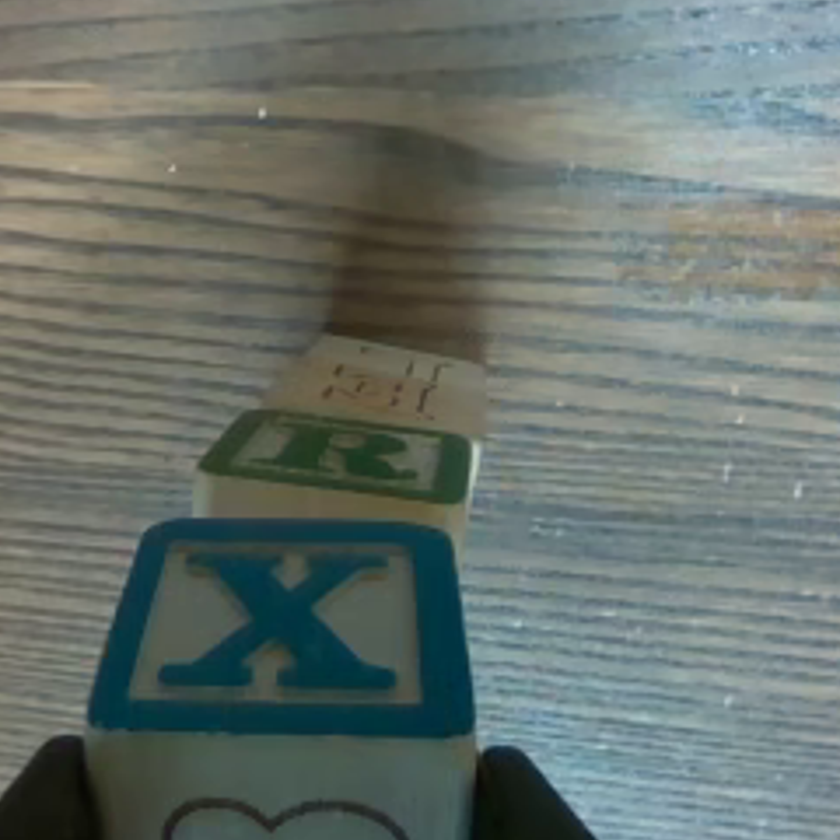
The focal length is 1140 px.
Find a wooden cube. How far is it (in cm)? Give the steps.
Position in the image: (281, 754)
Endpoints: (88, 763), (469, 772)
Span in the image = √((469 − 88)² + (772 − 763)²) = 381 px
Actual span ≈ 2.7 cm
Distance from the camera = focal length × actual span / span in the image = 1140 × 2.7 / 381 = 8.1 cm
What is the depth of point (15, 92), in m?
0.209
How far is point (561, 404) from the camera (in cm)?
20.6
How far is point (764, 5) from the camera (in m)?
0.186
